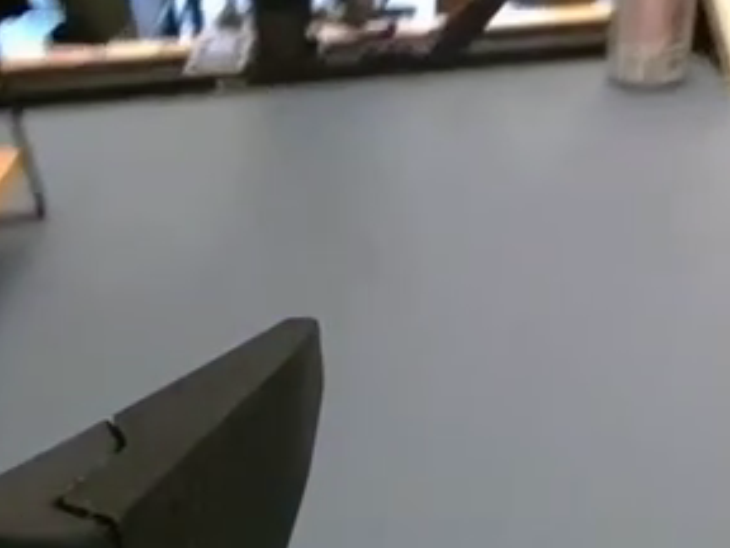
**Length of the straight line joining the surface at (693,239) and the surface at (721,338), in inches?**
3.6 in

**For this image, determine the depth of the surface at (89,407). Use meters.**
0.373 m

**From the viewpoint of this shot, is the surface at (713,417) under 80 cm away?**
yes

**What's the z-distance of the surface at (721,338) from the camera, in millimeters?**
364 mm

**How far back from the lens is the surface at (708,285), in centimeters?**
40.0 cm

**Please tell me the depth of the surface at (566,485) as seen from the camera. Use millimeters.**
302 mm

